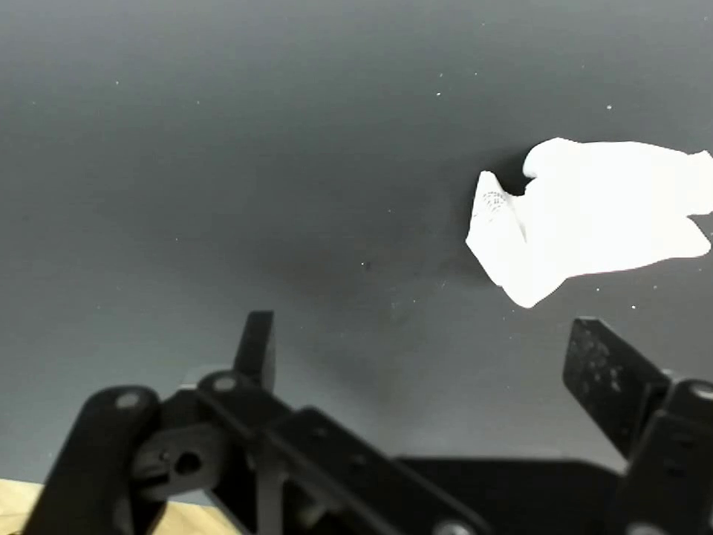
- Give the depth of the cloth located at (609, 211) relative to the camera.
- Approx. 44.0cm
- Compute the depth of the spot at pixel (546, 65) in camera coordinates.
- Approx. 39.3cm
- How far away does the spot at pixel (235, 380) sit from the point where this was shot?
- Approx. 11.5cm
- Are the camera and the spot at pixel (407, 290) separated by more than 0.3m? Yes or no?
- Yes
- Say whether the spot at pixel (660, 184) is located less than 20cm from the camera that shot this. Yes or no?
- No
